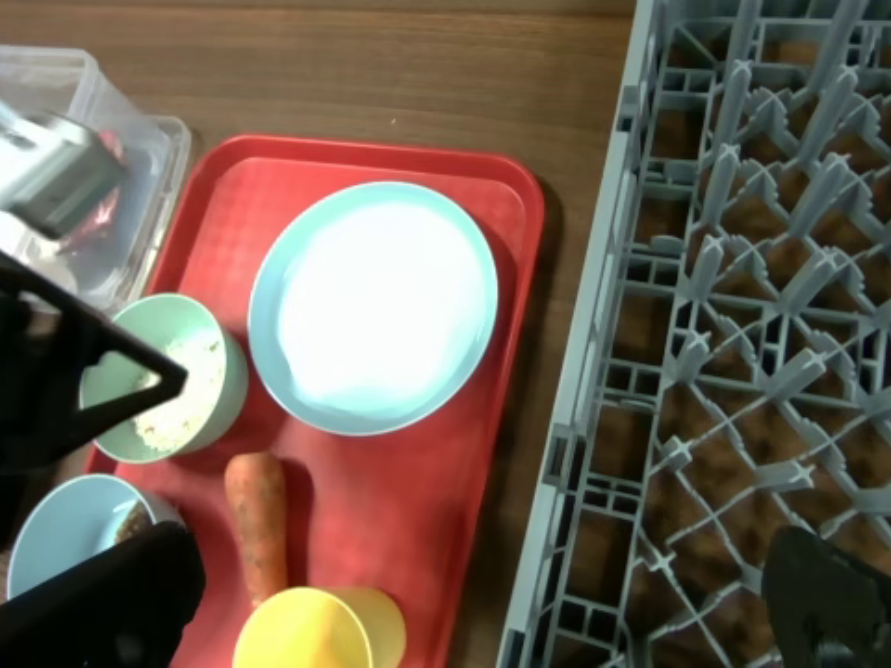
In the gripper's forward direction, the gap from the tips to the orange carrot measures 23.5 centimetres.
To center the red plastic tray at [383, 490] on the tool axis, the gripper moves 6.5 centimetres to the left and 19.1 centimetres down.
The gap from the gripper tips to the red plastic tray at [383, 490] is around 32.0 centimetres.
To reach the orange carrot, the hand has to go left.
